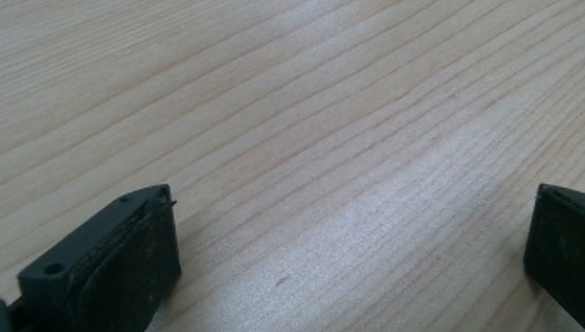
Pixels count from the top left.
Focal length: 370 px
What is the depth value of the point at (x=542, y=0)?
13.8 cm
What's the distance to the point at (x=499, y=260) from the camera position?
9.4 cm
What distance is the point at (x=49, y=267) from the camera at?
5.7 cm
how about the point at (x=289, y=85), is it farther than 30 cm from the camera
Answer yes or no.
no
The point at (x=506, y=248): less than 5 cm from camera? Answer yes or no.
no
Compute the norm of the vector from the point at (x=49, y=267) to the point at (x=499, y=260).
9.8 cm
